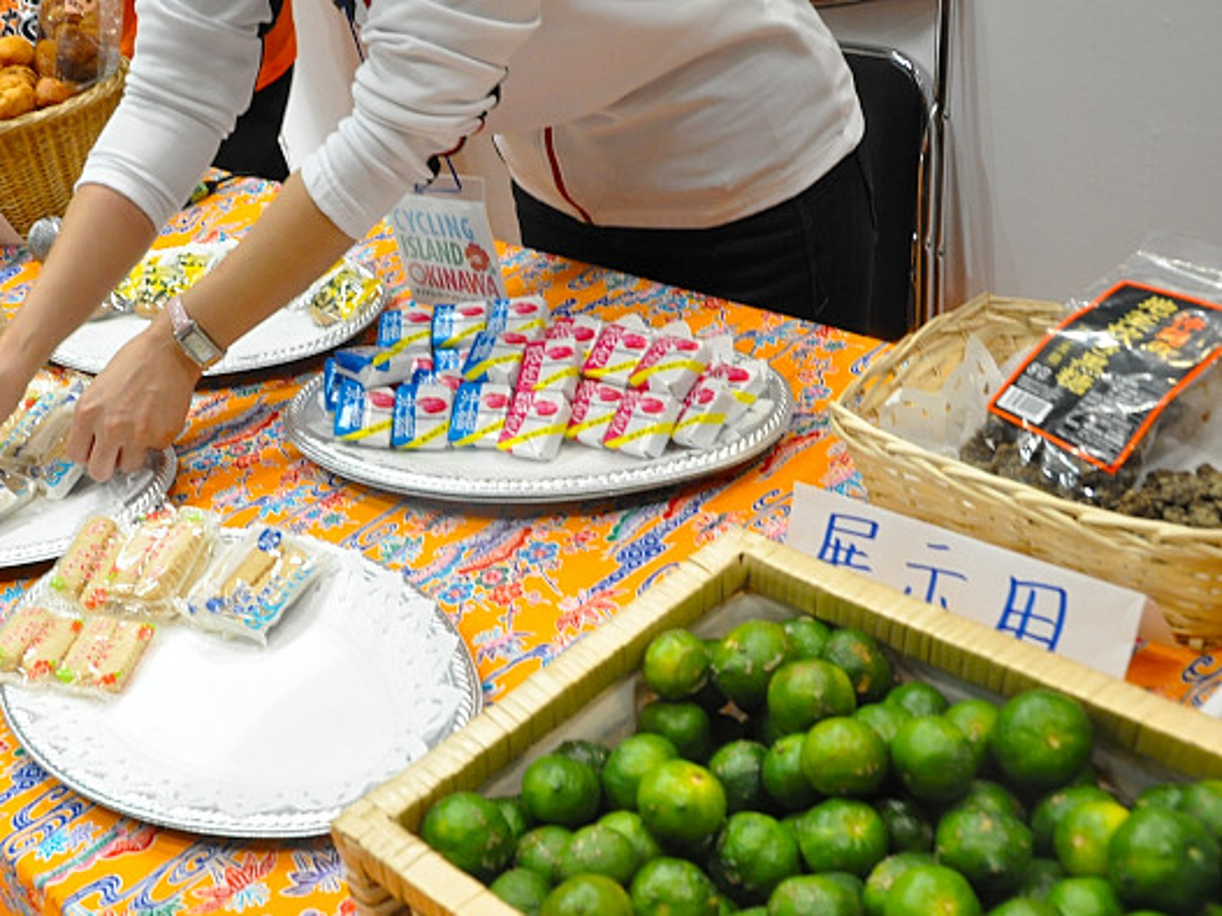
(1) Less than 3 meters between the lens and the white ceramic plate at pixel (x=520, y=471)?
Options: No | Yes
Solution: Yes
(2) I want the one farther from the camera, the clear plastic wrapper at pixel (x=253, y=583) or the black trousers at pixel (x=745, y=249).
Options: the clear plastic wrapper | the black trousers
Solution: the black trousers
(3) Give the depth of the spot at pixel (x=954, y=423) relative to the camera.
Options: 2.60 meters | 0.48 meters | 1.48 meters | 0.84 meters
Solution: 1.48 meters
(4) Taking depth into account, what's the distance between the spot at pixel (x=1195, y=281) and the black trousers at pixel (x=745, y=249)?
Options: 0.58 meters | 0.96 meters | 1.61 meters
Solution: 0.58 meters
(5) For this image, determine the depth of the spot at pixel (x=982, y=323).
Options: 3.68 meters | 2.40 meters | 1.56 meters
Solution: 1.56 meters
(6) how far apart the white ceramic plate at pixel (x=520, y=471) and the clear plastic wrapper at pixel (x=253, y=583)
Options: 0.25 meters | 0.14 meters | 0.08 meters
Solution: 0.25 meters
(7) Please report the distance between the lens and the spot at pixel (x=117, y=571).
Options: 0.51 meters | 0.28 meters | 0.91 meters | 1.63 meters
Solution: 1.63 meters
